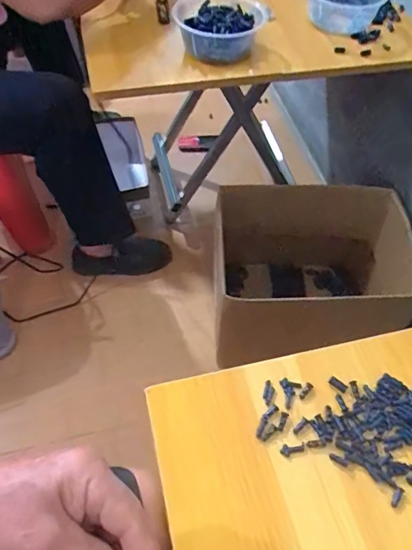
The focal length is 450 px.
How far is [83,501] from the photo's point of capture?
0.826ft

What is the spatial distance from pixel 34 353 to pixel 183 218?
20.16 inches

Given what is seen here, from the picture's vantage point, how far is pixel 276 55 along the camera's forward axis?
76.0 centimetres

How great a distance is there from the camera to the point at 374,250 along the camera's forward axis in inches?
40.74

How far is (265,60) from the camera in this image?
763 mm

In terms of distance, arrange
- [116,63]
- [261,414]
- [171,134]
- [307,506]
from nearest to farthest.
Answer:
[307,506]
[261,414]
[116,63]
[171,134]

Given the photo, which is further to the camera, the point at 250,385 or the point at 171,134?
the point at 171,134

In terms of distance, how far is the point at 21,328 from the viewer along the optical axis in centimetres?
105.0

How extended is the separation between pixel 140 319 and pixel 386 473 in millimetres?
773

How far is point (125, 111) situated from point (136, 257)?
593 mm

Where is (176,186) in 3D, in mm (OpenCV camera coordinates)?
(-85, -254, 1328)

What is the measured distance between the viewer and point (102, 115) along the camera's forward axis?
57.99 inches

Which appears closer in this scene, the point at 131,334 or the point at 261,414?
the point at 261,414

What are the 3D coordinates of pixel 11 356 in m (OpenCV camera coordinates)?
(-0.422, 0.179, 0.997)

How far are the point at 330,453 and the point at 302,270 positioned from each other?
0.76m

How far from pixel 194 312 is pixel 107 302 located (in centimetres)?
21.5

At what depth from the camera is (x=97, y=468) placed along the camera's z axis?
262mm

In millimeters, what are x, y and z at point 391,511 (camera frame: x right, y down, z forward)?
(149, 190, 353)

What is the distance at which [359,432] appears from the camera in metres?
0.39

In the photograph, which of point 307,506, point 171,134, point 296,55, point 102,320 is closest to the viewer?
point 307,506

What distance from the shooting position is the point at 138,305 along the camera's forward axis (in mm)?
1091

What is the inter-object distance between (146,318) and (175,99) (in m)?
0.84

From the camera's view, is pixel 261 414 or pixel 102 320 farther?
pixel 102 320
